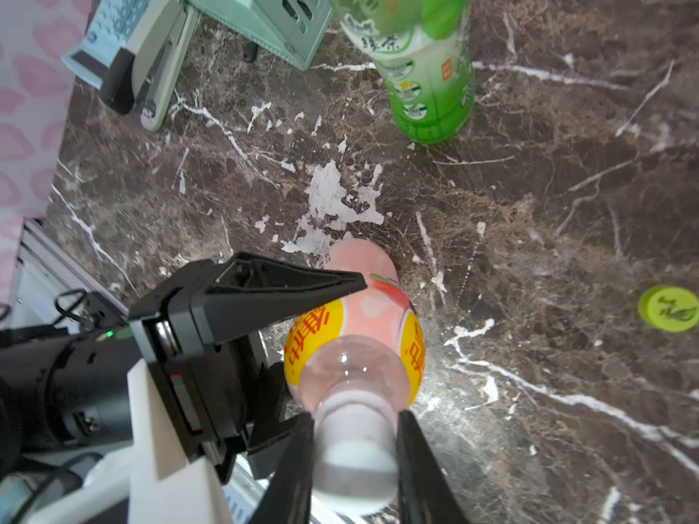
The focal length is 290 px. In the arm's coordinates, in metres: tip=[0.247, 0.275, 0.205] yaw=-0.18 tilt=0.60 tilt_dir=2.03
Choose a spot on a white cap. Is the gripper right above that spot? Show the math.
White cap: at (355, 459)
Where the gripper would land: (356, 430)
Error right in the picture: about 0.004 m
Error up in the picture: about -0.002 m
Picture right, in the arm's axes = (cos(yaw), sin(yaw)) = (cos(-0.18), sin(-0.18)) = (0.984, -0.179)
Picture up, in the arm's axes = (-sin(yaw), cos(yaw)) = (0.179, 0.984)
Move = error right * picture right + error up * picture up = 0.004 * (0.984, -0.179) + (-0.002) * (0.179, 0.984) = (0.004, -0.003) m
Target = tip + move = (0.247, 0.275) + (0.004, -0.003) = (0.251, 0.272) m
Length of the move = sqrt(0.004^2 + (-0.003)^2) = 0.005 m
Lined up (within 0.02 m)? 0.005 < 0.02, so yes
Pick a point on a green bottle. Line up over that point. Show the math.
Green bottle: at (411, 35)
Where the gripper would land: (356, 430)
Error right in the picture: about 0.009 m
Error up in the picture: about 0.146 m
Picture right, in the arm's axes = (cos(yaw), sin(yaw)) = (cos(-0.18), sin(-0.18)) = (0.984, -0.179)
Picture up, in the arm's axes = (-sin(yaw), cos(yaw)) = (0.179, 0.984)
Move = error right * picture right + error up * picture up = 0.009 * (0.984, -0.179) + 0.146 * (0.179, 0.984) = (0.035, 0.142) m
Target = tip + move = (0.247, 0.275) + (0.035, 0.142) = (0.282, 0.417) m
Length of the move = sqrt(0.035^2 + 0.142^2) = 0.146 m
Lined up already (within 0.02 m)? 0.146 >= 0.02, so no
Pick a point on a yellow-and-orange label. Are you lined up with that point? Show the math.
Yellow-and-orange label: at (318, 326)
Where the gripper would land: (356, 430)
Error right in the picture: about -0.031 m
Error up in the picture: about 0.024 m
Picture right, in the arm's axes = (cos(yaw), sin(yaw)) = (cos(-0.18), sin(-0.18)) = (0.984, -0.179)
Picture up, in the arm's axes = (-sin(yaw), cos(yaw)) = (0.179, 0.984)
Move = error right * picture right + error up * picture up = -0.031 * (0.984, -0.179) + 0.024 * (0.179, 0.984) = (-0.026, 0.029) m
Target = tip + move = (0.247, 0.275) + (-0.026, 0.029) = (0.221, 0.304) m
Length of the move = sqrt((-0.026)^2 + 0.029^2) = 0.039 m
Lined up (within 0.02 m)? 0.039 >= 0.02, so no
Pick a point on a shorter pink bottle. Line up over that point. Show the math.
Shorter pink bottle: at (355, 344)
Where the gripper would land: (356, 430)
Error right in the picture: about -0.010 m
Error up in the picture: about 0.018 m
Picture right, in the arm's axes = (cos(yaw), sin(yaw)) = (cos(-0.18), sin(-0.18)) = (0.984, -0.179)
Picture up, in the arm's axes = (-sin(yaw), cos(yaw)) = (0.179, 0.984)
Move = error right * picture right + error up * picture up = -0.010 * (0.984, -0.179) + 0.018 * (0.179, 0.984) = (-0.007, 0.020) m
Target = tip + move = (0.247, 0.275) + (-0.007, 0.020) = (0.240, 0.295) m
Length of the move = sqrt((-0.007)^2 + 0.020^2) = 0.021 m
Lined up already (within 0.02 m)? 0.021 >= 0.02, so no
